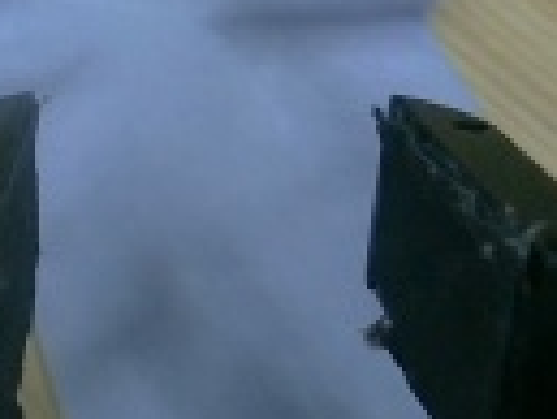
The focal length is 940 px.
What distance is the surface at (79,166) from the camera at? 15.1 cm
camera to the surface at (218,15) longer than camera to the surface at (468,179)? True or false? True
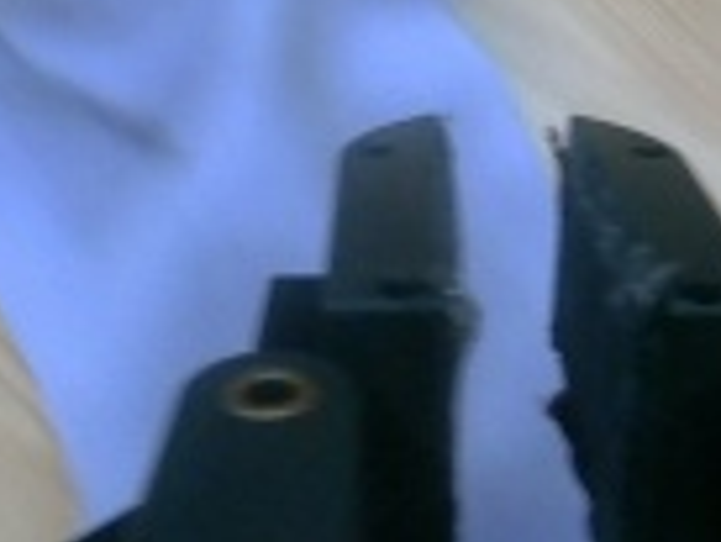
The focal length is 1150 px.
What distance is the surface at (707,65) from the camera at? 21.2 cm
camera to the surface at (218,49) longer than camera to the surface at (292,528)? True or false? True
